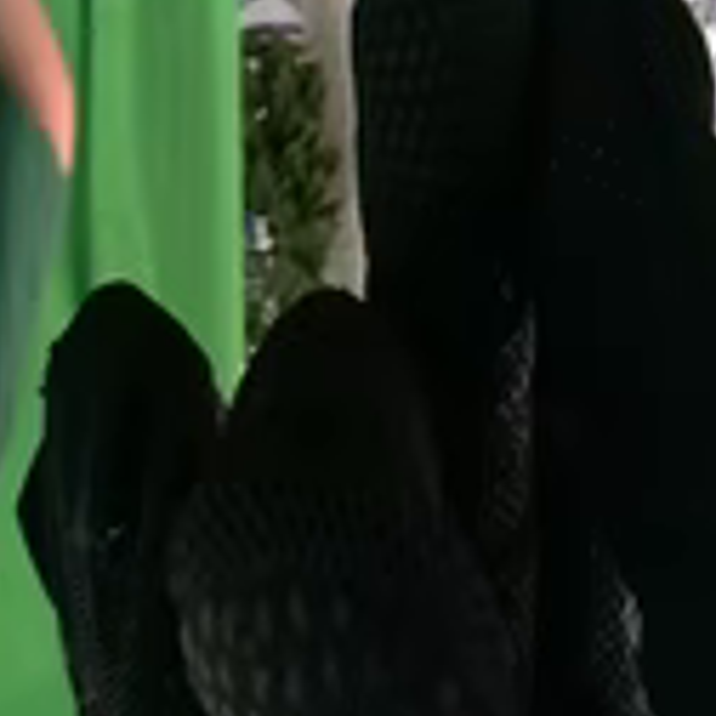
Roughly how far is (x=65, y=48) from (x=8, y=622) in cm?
56.3

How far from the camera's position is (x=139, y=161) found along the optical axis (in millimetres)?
1262

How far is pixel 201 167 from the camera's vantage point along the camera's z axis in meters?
1.314

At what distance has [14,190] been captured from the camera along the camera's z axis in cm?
61.0

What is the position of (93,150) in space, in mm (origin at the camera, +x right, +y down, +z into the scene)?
(-487, -215, 1201)

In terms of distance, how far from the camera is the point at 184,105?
1.291 meters

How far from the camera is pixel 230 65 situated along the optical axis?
1.332 meters

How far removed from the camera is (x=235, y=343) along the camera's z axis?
1363 millimetres

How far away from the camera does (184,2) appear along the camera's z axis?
4.209ft

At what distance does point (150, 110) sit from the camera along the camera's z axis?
1.262 meters

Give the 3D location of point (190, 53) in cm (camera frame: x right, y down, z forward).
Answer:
(-33.2, -33.9, 129.3)

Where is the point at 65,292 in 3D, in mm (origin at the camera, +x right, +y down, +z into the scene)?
(-532, -66, 1183)

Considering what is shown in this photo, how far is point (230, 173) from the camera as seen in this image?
1.342 metres
